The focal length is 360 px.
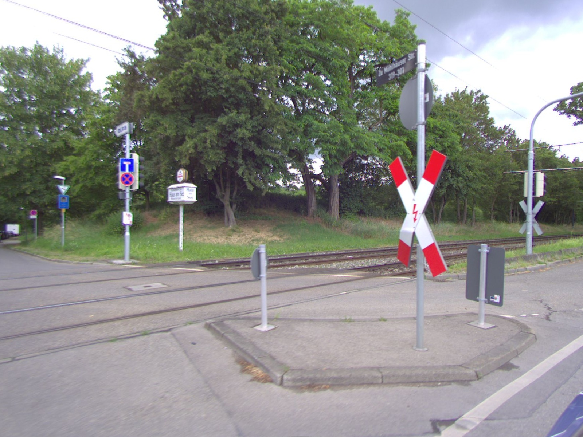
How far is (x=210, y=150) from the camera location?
17448mm

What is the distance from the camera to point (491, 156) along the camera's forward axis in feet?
125

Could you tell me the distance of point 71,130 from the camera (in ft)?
116

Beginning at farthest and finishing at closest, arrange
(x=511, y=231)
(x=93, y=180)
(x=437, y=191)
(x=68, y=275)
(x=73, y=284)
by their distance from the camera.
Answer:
(x=511, y=231) → (x=437, y=191) → (x=93, y=180) → (x=68, y=275) → (x=73, y=284)

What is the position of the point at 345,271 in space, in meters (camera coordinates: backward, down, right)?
(-10.49, 1.49, 1.58)

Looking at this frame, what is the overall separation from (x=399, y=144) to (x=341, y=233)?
716 cm

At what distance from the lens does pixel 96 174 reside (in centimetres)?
2752

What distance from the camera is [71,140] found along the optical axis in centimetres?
2835

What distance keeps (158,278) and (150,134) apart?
10.9 m

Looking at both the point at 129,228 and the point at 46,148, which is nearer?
the point at 129,228

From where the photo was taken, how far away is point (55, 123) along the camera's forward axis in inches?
1405

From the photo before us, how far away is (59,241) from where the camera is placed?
21.8 metres

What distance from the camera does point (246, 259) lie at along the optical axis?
45.9 ft

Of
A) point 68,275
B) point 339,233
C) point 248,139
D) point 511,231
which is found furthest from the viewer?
point 511,231

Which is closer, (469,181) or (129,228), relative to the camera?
(129,228)

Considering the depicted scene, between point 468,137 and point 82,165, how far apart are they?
114 feet

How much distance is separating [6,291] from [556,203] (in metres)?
79.0

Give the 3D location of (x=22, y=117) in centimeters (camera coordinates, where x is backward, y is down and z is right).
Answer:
(-3151, -834, -2298)

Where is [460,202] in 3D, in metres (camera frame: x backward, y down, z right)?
(-37.50, -1.61, 17.76)

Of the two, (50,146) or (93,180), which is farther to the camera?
(50,146)

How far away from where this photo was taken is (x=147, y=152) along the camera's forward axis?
76.1 feet

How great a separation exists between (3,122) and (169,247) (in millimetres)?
28530

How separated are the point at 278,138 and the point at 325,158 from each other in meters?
3.40
